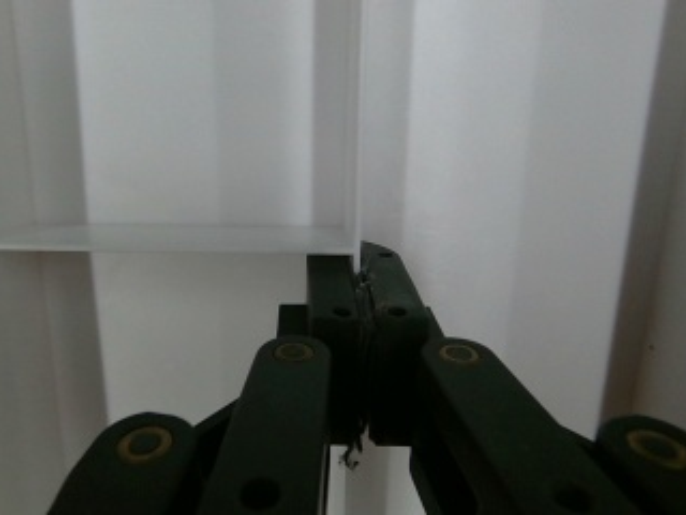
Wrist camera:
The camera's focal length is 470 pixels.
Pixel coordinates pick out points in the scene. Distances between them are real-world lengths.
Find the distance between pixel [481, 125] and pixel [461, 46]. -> 2.1 cm
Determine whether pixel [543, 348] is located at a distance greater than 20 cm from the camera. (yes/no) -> No
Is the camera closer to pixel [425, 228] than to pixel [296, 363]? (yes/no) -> No
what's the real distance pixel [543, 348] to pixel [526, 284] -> 2.1 cm
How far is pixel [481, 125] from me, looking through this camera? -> 12.7 cm
